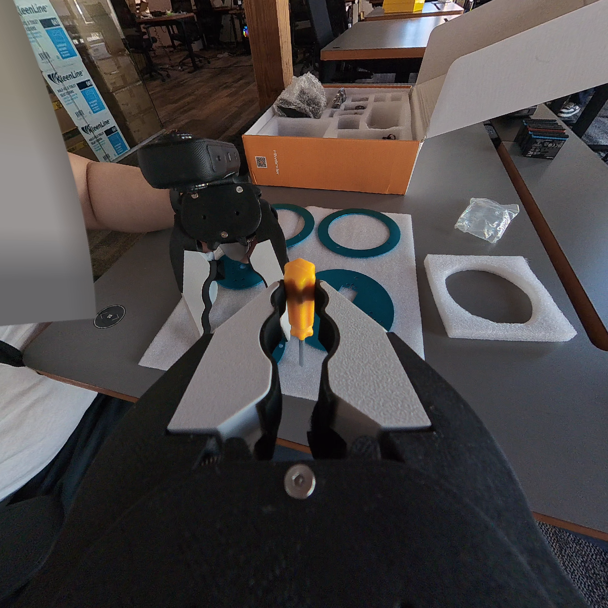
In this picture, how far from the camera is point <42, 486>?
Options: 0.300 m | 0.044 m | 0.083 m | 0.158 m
0.300 m
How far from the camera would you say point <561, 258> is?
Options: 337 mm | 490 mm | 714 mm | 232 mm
337 mm
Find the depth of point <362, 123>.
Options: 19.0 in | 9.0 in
19.0 in
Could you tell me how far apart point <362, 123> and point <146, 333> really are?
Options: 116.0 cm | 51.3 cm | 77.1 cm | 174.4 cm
51.3 cm
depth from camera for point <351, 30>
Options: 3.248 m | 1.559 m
1.559 m
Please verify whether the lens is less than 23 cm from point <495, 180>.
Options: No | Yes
No
